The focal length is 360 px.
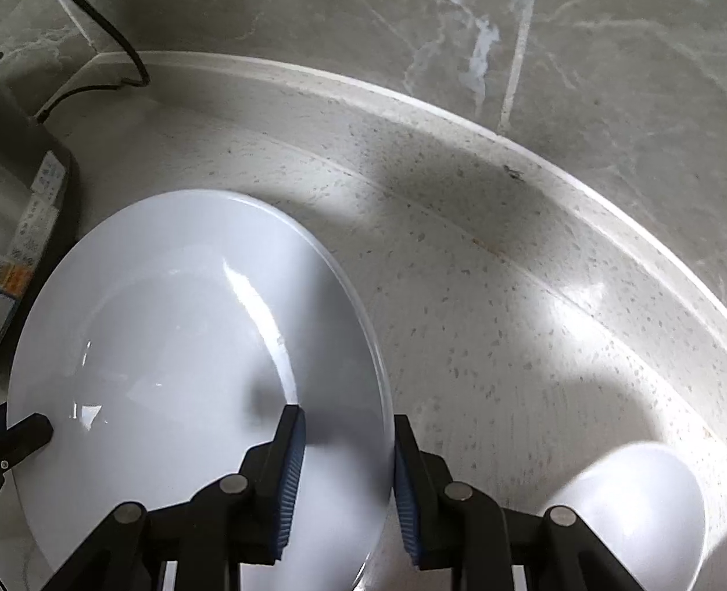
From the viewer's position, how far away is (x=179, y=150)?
0.240 meters

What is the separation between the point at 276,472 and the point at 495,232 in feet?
0.531

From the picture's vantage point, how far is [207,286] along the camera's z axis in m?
0.160

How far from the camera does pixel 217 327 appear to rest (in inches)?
6.16

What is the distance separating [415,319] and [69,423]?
0.686 ft

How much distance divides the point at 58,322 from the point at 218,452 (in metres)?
0.125

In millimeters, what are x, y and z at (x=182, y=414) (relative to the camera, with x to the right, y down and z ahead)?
(-87, 56, 148)

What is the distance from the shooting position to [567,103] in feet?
0.377

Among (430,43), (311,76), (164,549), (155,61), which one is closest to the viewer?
(164,549)

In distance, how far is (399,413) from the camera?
154mm

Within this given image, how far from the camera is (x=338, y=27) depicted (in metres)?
0.151

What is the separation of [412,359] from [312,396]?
54mm

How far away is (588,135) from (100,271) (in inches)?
9.86

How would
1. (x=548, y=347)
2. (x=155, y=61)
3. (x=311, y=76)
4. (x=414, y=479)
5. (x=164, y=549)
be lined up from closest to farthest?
(x=164, y=549) < (x=414, y=479) < (x=548, y=347) < (x=311, y=76) < (x=155, y=61)

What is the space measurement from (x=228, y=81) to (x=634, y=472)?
363 mm

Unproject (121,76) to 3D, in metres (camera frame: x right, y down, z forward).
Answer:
(-0.281, -0.275, 0.293)

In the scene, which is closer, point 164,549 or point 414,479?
point 164,549

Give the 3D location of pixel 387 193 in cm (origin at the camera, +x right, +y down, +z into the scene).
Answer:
(1.4, -5.9, 19.8)

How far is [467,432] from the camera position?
0.485 feet

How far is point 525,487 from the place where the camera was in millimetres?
135

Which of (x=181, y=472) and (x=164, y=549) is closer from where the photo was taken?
(x=164, y=549)

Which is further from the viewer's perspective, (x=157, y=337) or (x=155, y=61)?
(x=155, y=61)

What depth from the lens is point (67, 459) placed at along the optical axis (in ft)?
0.450
